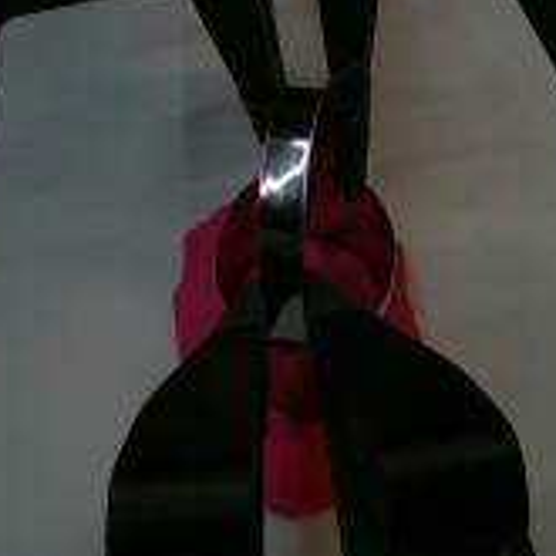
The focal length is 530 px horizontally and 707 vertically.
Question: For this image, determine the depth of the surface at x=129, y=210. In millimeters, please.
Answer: 206 millimeters

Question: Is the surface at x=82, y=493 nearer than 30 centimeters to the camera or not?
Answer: yes

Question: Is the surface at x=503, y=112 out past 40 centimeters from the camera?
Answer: no

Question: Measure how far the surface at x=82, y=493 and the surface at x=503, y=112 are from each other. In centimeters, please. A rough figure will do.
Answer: 19 centimeters

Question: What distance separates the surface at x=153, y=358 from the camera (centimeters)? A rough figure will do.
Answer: 18 centimeters

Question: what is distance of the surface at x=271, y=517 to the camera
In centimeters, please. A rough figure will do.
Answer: 16 centimeters

